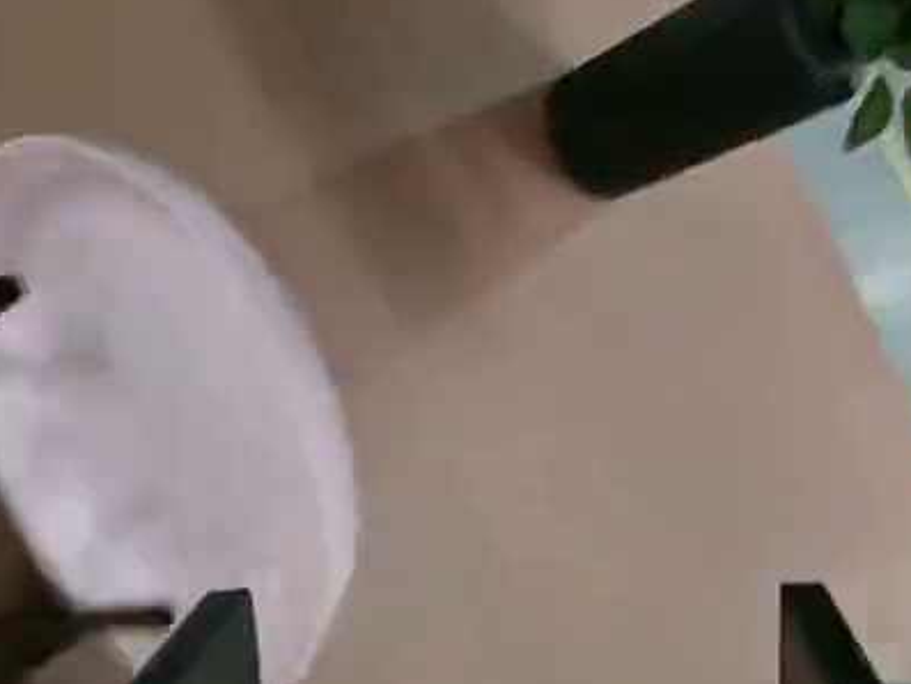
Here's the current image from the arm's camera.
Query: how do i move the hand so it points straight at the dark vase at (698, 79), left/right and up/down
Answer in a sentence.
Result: Move the gripper 7.9 cm to the right and 12.9 cm up.
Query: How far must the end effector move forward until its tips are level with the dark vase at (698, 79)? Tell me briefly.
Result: The dark vase at (698, 79): 38.6 cm.
